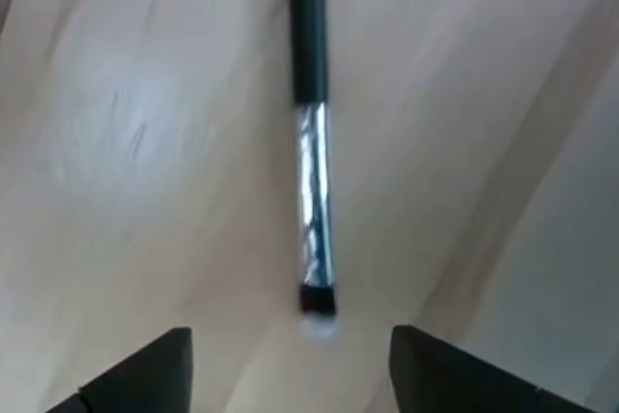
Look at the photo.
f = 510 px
gap fingertips the silver ferrule at x=311, y=113	5 cm
